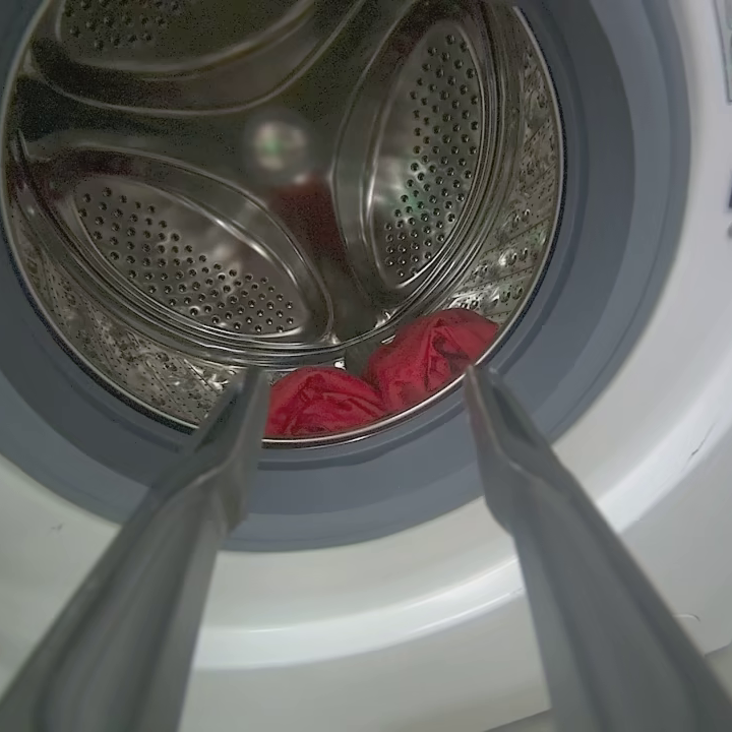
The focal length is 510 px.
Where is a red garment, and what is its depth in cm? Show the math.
Position in the image: (440, 344)
Edges: (377, 388), (481, 317)
Span in the image = √((481 − 377)² + (388 − 317)²) = 126 px
Real span ≈ 10.7 cm
Distance = focal length × real span ÷ span in the image = 510 × 10.7 ÷ 126 = 43.3 cm
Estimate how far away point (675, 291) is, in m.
0.26
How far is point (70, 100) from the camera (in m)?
0.48
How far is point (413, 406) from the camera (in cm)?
37.6
